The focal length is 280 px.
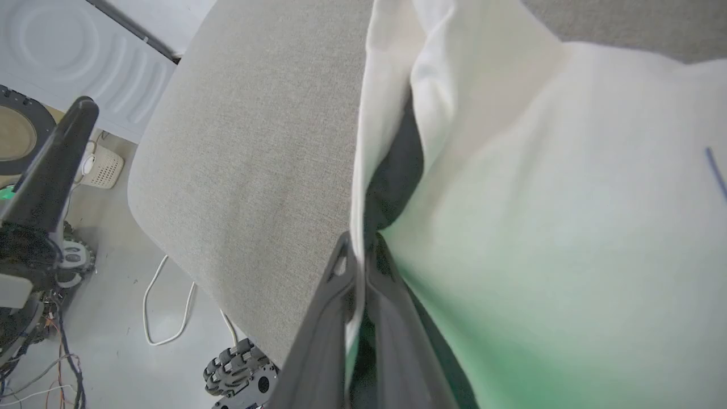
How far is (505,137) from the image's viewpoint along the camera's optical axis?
0.420ft

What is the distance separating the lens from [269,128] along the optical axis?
257 millimetres

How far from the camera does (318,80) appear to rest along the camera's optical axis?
241 mm

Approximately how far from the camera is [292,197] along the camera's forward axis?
8.81 inches

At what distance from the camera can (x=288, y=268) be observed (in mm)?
214

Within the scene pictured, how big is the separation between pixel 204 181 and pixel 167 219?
0.265 feet

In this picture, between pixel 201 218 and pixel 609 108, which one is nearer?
pixel 609 108

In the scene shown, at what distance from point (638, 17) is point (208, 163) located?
14.18 inches

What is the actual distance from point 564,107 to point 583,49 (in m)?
0.042

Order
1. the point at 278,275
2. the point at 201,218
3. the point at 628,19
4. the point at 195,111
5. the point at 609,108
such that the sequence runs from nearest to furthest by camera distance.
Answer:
the point at 609,108
the point at 628,19
the point at 278,275
the point at 201,218
the point at 195,111

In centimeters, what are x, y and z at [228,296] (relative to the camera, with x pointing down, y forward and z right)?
(8.3, 25.0, -12.0)

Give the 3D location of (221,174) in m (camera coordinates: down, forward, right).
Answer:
(-0.030, 0.284, -0.143)

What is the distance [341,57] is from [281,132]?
8.3 cm

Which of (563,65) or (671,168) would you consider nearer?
(671,168)

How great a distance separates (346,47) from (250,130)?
0.119 m

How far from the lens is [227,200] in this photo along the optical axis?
10.68 inches

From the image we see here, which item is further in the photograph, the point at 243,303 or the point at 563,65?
the point at 243,303

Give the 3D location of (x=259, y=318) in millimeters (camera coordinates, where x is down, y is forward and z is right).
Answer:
(90, 221, -81)

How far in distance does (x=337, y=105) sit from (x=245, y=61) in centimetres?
17.5

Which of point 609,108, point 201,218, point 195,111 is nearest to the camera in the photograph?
point 609,108

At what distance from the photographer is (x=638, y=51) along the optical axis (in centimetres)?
13.4

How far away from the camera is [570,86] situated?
13.7cm

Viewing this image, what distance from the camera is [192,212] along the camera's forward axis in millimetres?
307
